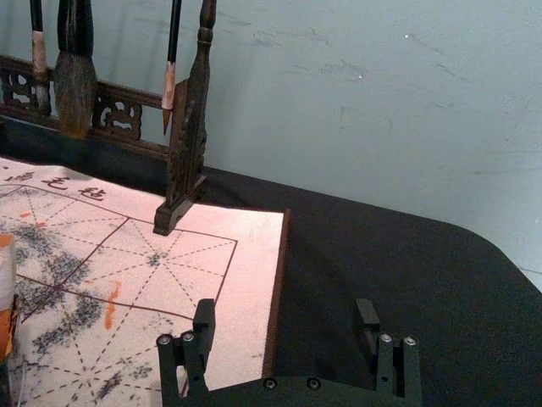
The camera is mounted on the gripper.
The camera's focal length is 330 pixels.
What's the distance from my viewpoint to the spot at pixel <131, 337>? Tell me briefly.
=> Roughly 20cm from the viewpoint.
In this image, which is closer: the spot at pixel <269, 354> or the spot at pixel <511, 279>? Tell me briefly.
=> The nearer one is the spot at pixel <269, 354>.
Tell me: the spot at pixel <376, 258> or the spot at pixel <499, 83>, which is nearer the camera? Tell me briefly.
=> It's the spot at pixel <376, 258>.
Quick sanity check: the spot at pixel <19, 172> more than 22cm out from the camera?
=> Yes.
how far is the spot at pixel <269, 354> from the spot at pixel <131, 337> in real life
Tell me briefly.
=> I get 8cm.
